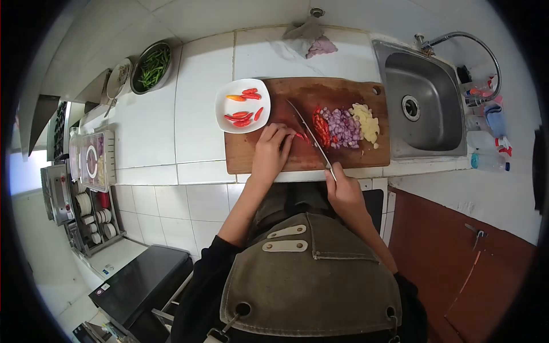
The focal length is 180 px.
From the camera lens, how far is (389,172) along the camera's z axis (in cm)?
42.1

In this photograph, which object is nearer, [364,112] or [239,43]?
[364,112]

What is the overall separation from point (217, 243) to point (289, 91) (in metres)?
0.391

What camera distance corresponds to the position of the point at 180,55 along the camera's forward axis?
0.398 m

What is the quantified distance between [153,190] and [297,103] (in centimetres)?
160.7

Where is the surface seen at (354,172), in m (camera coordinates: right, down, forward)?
(0.197, 0.005, 0.427)

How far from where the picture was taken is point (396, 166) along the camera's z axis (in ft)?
1.368

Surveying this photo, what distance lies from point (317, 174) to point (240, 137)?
8.73 inches

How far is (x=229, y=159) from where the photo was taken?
1.335ft

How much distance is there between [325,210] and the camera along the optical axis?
1.341ft

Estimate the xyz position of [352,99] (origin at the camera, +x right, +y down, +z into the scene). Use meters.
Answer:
(0.182, -0.173, 0.376)

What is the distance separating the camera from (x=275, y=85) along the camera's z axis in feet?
1.234

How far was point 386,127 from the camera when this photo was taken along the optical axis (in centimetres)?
38.4

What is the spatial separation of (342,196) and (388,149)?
203 mm

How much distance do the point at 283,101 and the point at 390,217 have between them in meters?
1.529

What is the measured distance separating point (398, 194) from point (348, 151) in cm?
124.4

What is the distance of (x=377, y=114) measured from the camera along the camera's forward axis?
37.7cm

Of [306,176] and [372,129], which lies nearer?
[372,129]

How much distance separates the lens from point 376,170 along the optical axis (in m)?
0.421

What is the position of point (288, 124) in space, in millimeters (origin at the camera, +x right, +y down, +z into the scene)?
(22, -103, 389)
